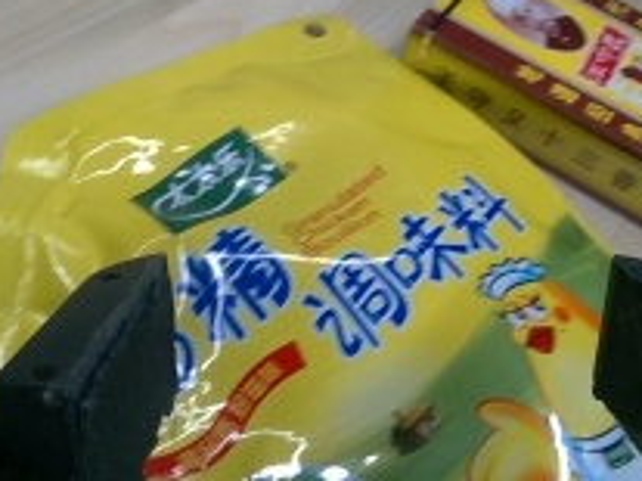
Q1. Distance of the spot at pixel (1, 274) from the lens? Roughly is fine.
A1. 14 cm

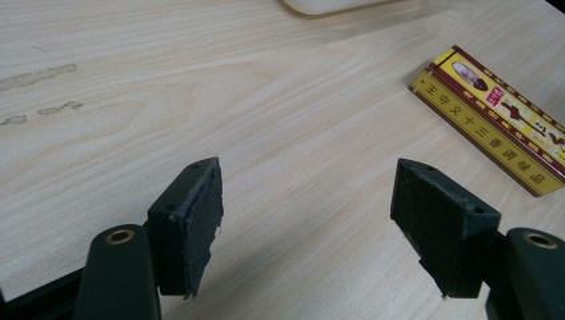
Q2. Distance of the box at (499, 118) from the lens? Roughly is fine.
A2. 20 cm

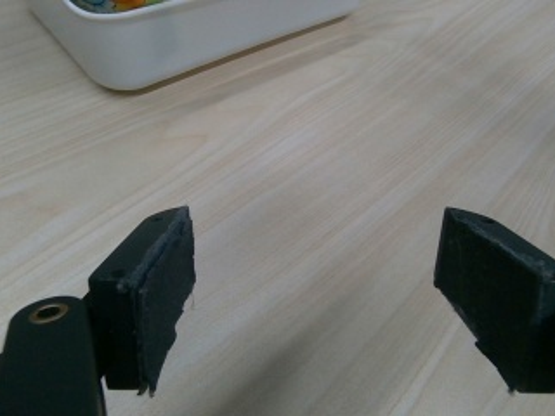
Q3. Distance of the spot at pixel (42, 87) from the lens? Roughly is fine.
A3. 21 cm

